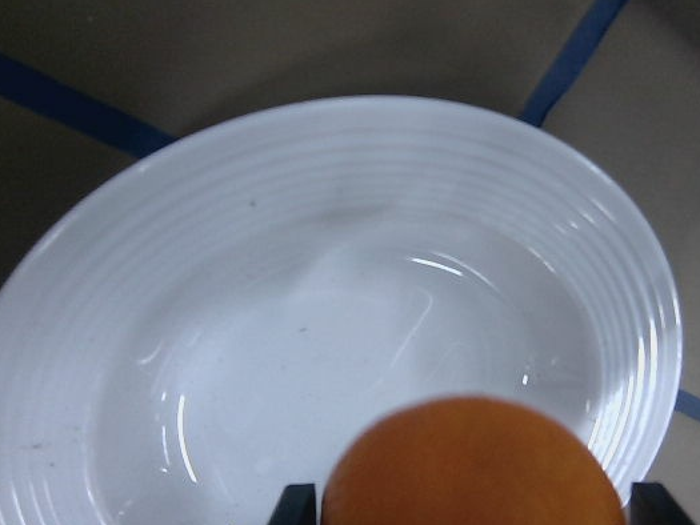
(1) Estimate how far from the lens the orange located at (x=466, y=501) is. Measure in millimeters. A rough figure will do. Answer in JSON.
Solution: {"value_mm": 145}
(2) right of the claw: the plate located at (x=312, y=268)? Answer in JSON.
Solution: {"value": false}
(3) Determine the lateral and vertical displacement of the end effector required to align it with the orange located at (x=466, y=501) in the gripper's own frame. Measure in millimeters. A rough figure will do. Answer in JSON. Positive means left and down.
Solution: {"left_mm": 2, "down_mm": -9}
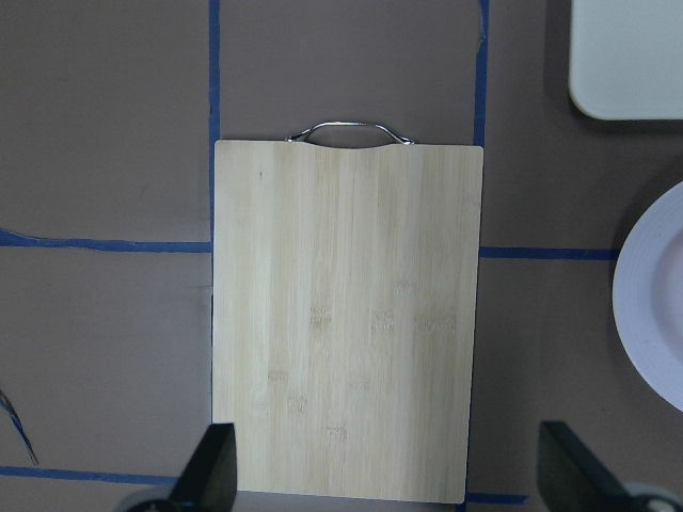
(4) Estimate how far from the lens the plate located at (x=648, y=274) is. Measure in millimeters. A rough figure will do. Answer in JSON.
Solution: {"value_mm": 423}
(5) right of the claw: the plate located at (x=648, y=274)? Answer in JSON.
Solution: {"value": true}
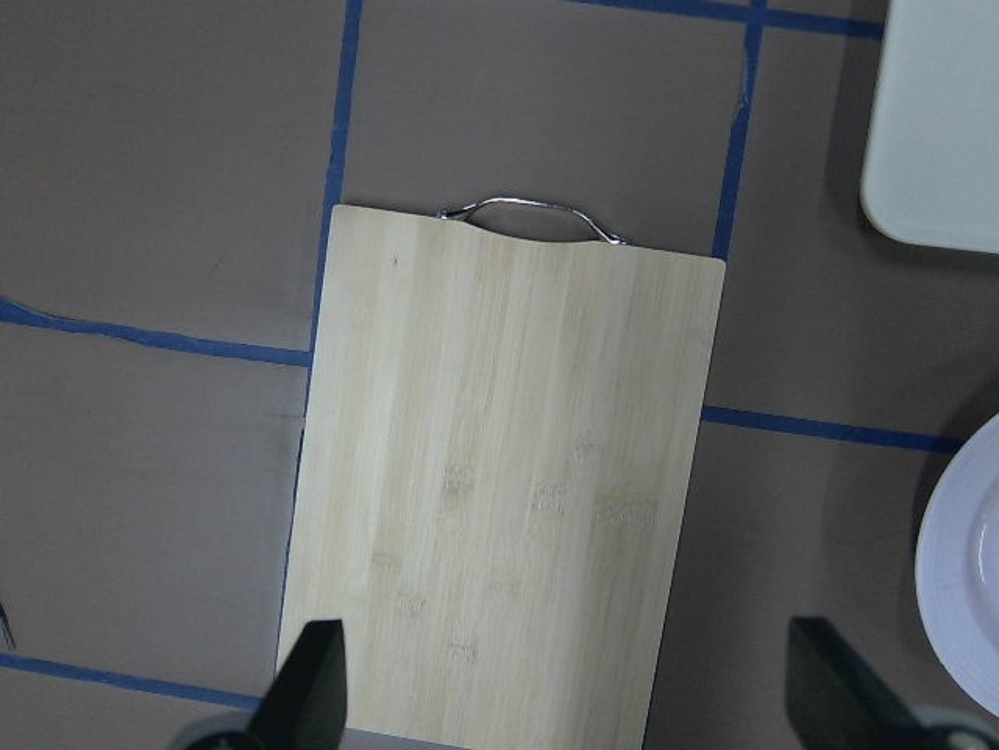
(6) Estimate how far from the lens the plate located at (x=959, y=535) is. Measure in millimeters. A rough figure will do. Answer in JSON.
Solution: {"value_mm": 428}
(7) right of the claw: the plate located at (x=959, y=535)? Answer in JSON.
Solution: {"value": true}
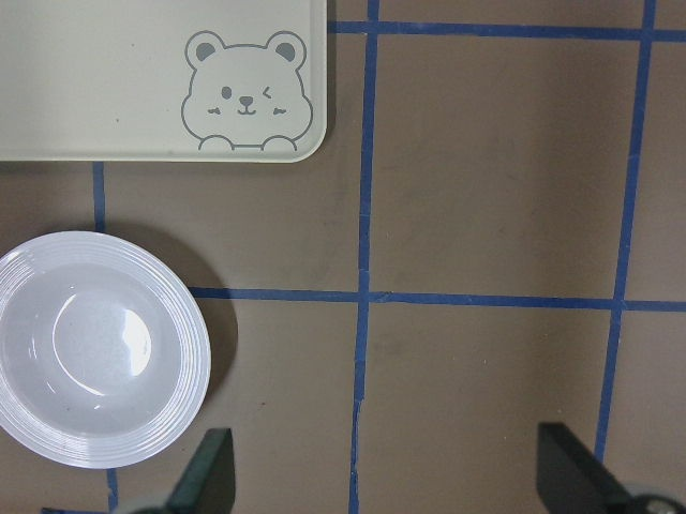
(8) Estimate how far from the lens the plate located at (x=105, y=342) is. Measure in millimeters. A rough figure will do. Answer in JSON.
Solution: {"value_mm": 473}
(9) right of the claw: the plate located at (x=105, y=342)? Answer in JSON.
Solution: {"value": false}
